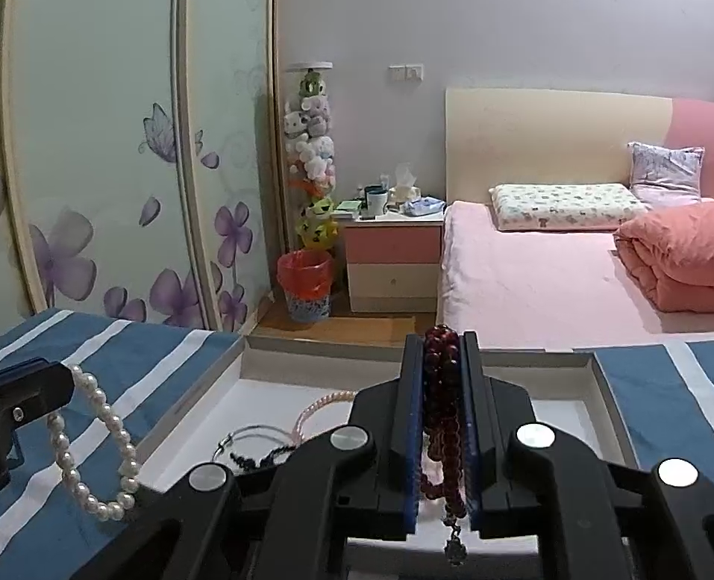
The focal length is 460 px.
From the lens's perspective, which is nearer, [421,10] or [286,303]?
[421,10]

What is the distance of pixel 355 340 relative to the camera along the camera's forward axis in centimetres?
199.8

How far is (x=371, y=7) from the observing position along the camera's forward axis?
1976 millimetres

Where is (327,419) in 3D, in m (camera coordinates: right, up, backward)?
(-0.027, -0.106, -0.368)

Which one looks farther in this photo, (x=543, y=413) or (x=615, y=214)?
(x=615, y=214)

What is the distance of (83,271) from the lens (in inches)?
43.27

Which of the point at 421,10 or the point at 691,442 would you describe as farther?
the point at 421,10

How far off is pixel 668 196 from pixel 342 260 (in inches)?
62.82

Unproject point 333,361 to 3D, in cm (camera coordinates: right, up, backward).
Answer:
(-2.2, -6.6, -42.0)

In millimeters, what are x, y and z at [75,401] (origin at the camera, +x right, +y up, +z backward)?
(-285, -117, -389)

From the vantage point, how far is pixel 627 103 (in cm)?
182.1

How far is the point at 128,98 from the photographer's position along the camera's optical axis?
120.8 centimetres

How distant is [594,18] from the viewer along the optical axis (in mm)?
1751

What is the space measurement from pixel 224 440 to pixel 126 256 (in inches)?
45.08

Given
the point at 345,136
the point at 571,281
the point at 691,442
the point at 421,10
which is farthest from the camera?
the point at 345,136

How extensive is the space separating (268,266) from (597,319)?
166.1cm

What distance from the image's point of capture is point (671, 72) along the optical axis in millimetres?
1746

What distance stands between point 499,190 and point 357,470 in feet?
6.742

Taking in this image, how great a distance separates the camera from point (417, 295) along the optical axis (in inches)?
82.82

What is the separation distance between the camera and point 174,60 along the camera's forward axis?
139.3cm

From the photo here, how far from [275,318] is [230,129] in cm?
91.0

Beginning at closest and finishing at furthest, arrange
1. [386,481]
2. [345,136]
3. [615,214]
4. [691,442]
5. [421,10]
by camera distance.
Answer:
1. [386,481]
2. [691,442]
3. [615,214]
4. [421,10]
5. [345,136]

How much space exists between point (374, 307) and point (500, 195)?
30.65 inches
